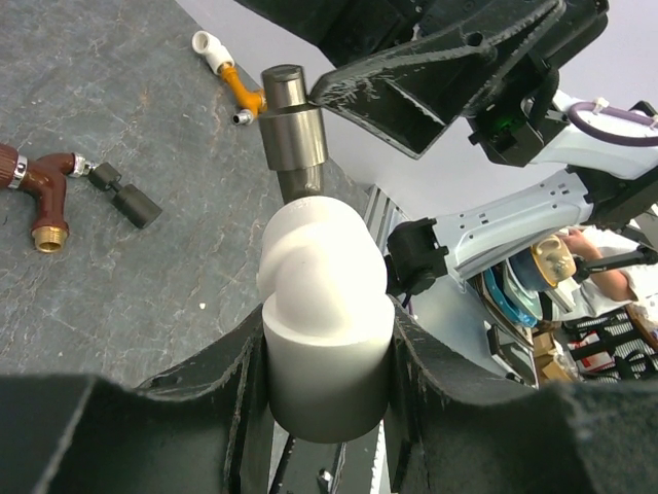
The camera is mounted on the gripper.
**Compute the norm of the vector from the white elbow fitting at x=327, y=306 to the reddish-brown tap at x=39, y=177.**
About 14.3in.

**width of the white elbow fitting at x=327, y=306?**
About 1.4in.

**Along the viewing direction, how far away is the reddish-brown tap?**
About 13.6in.

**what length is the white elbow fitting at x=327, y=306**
About 2.7in.

